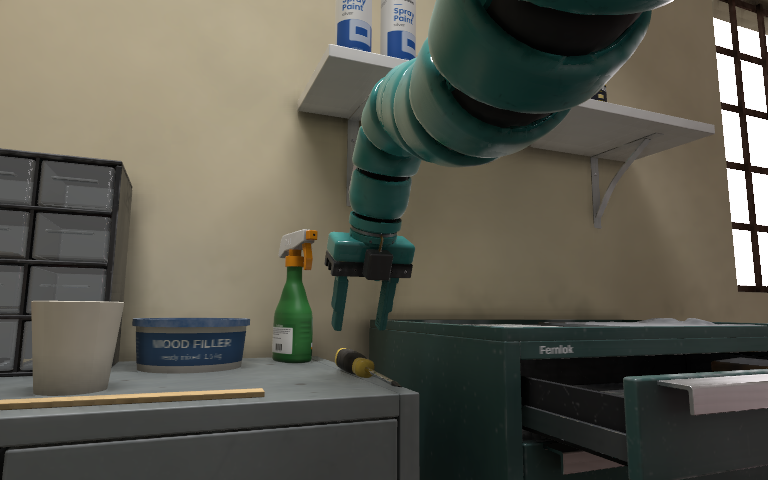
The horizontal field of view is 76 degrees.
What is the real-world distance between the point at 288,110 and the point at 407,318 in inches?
19.37

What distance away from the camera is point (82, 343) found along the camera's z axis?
1.689ft

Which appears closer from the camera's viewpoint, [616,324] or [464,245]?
[616,324]

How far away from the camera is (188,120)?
0.928m

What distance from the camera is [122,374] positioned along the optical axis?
67.0 cm

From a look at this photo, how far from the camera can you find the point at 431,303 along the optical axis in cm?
106.7

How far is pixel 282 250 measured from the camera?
2.914ft

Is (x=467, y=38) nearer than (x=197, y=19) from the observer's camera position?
Yes

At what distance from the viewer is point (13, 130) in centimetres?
82.2

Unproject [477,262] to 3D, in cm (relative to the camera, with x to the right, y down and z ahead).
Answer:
(21.2, 5.1, 112.4)

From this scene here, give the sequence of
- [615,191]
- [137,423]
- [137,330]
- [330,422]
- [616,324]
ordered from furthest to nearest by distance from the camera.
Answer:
1. [615,191]
2. [616,324]
3. [137,330]
4. [330,422]
5. [137,423]

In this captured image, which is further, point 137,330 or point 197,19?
point 197,19

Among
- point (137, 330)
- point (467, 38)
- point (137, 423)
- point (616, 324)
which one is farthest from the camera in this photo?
point (616, 324)

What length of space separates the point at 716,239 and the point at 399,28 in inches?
45.30

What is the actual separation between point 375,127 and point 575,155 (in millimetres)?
897

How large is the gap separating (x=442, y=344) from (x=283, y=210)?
43.4cm

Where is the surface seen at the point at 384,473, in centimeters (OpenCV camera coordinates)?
(0.1, 24.3, 51.7)

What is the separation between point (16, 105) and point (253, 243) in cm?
44.7

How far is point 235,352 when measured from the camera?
0.740m

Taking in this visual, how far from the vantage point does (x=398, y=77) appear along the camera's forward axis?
1.402 ft

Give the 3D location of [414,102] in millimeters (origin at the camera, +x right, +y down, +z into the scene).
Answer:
(20, -91, 327)

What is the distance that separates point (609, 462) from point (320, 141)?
75.1cm

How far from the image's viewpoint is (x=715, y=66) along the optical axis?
5.029ft
